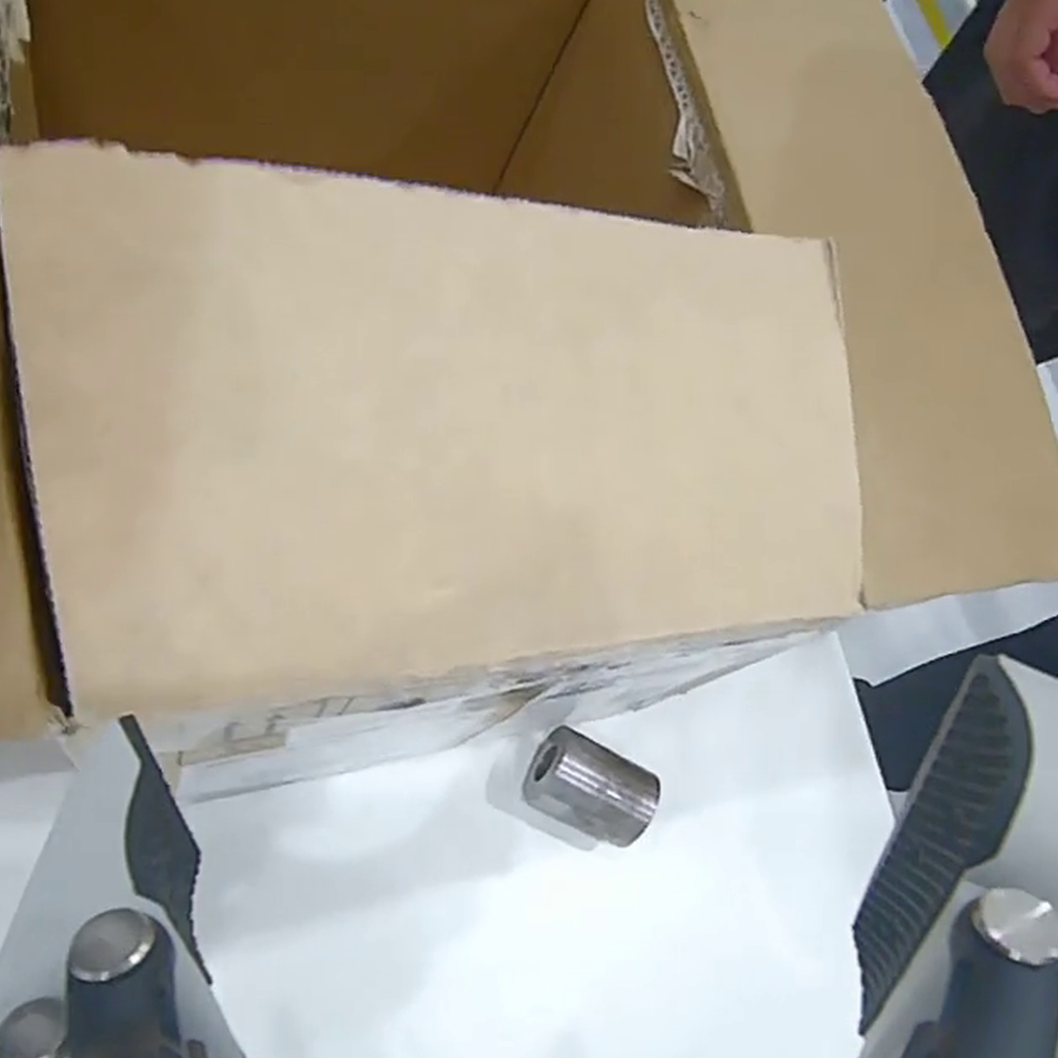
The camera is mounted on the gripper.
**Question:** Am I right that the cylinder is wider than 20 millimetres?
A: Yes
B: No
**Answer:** A: Yes

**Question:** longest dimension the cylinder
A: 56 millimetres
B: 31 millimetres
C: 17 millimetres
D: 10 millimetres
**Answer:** A: 56 millimetres

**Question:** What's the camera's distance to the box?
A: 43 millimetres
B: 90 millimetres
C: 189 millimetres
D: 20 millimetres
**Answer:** C: 189 millimetres

